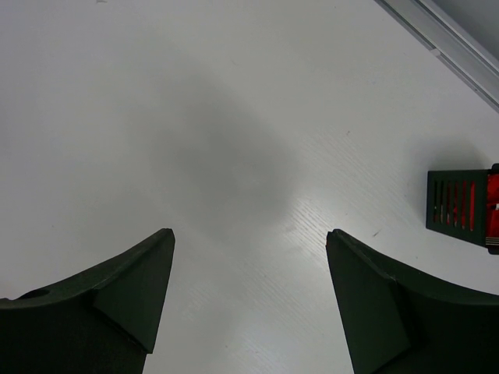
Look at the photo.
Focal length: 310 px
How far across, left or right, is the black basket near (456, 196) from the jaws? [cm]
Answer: 22.3 cm right.
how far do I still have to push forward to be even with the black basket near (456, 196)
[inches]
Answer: Something like 5.0 in.
